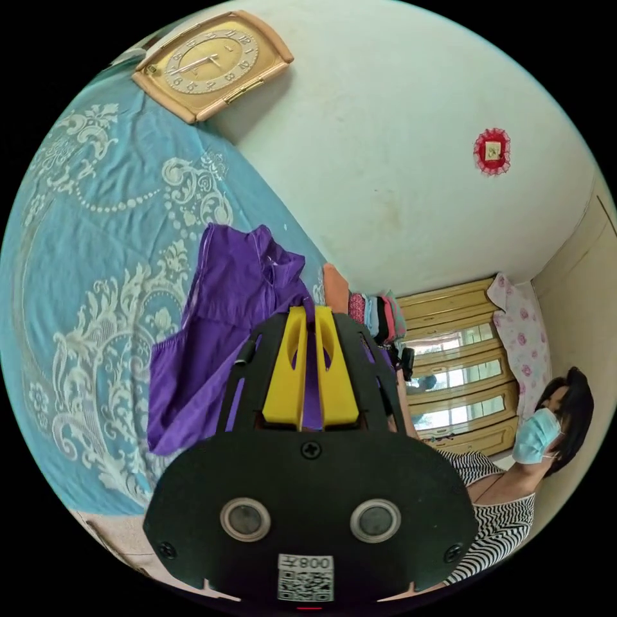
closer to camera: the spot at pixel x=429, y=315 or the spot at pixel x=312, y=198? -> The closer one is the spot at pixel x=312, y=198.
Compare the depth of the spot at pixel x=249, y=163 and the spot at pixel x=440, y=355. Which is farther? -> The spot at pixel x=440, y=355 is the farther one.
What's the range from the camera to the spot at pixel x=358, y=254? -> The camera is 3.9 ft from the spot at pixel x=358, y=254.
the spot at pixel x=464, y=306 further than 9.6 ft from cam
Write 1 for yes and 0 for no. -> 0
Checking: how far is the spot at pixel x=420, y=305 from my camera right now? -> I'd estimate 5.7 ft.
